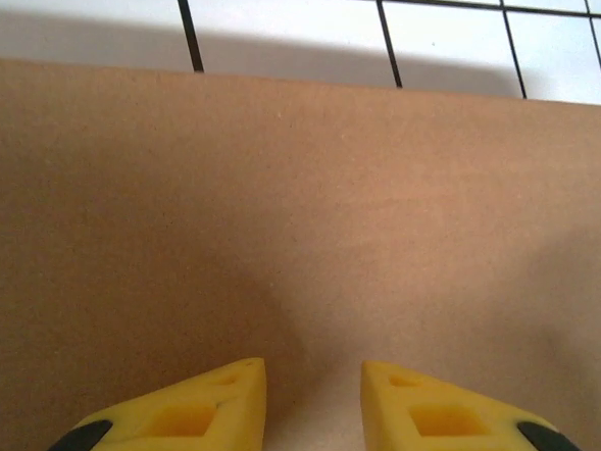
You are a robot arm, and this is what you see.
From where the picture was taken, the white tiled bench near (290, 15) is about 18 centimetres away.
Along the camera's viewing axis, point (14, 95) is 8 centimetres out.
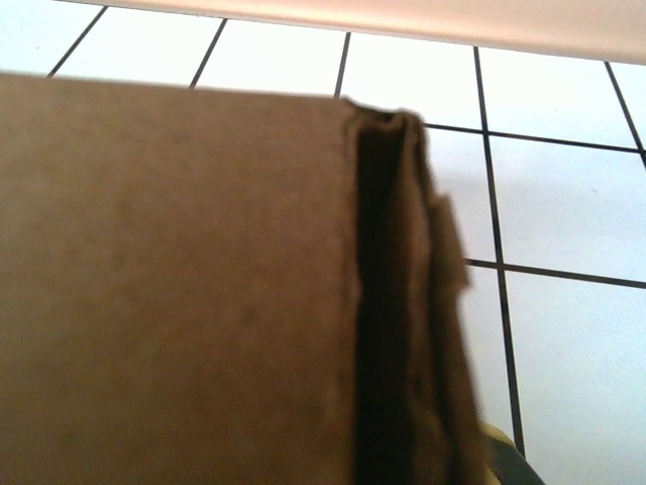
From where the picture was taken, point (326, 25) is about 32 centimetres away.
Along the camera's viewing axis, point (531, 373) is 18 centimetres out.
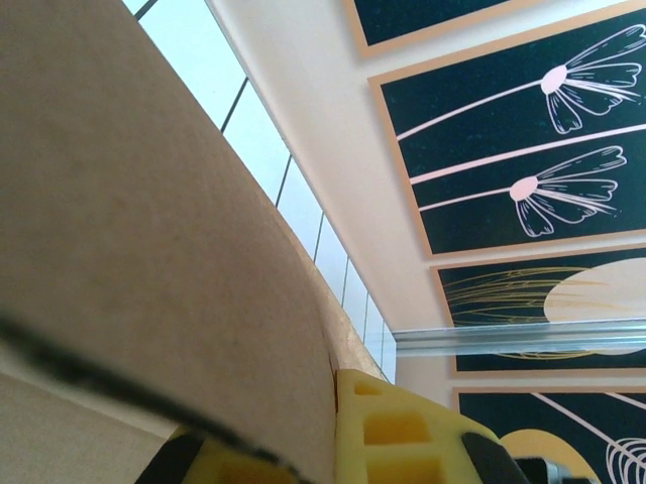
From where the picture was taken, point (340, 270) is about 56 centimetres away.
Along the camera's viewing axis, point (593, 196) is 50 centimetres out.
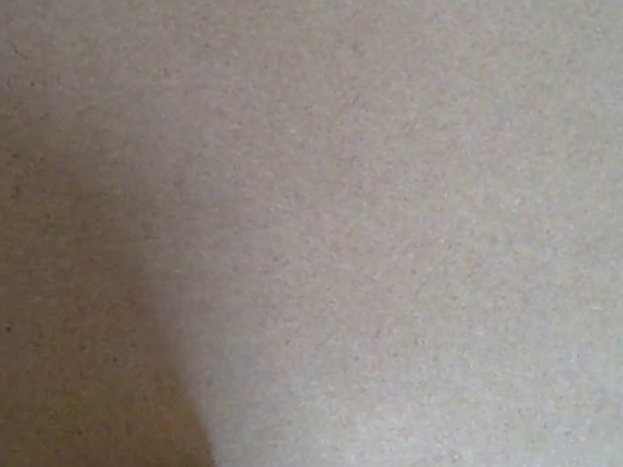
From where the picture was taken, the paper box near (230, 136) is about 9 centimetres away.
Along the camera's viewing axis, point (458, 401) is 12 centimetres out.
